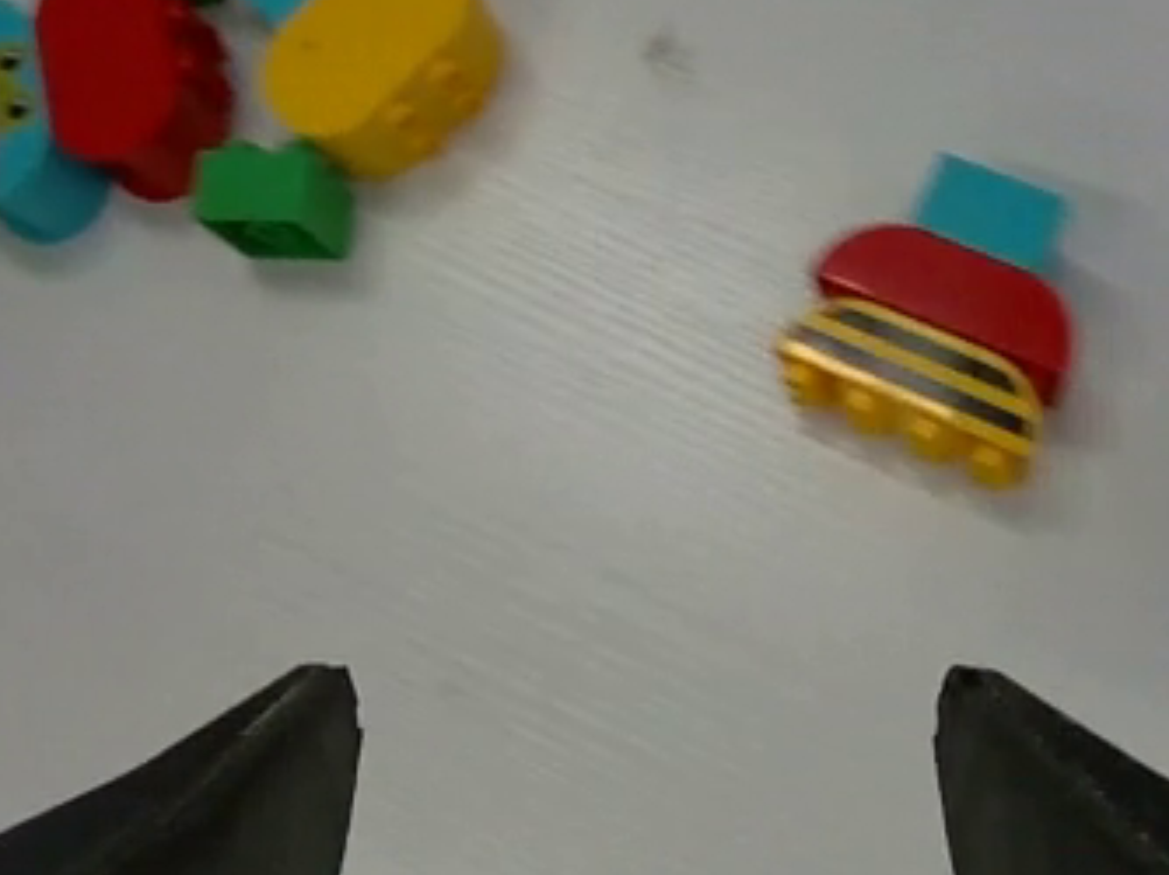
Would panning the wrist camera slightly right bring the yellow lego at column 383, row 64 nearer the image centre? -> no
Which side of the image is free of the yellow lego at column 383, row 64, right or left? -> right
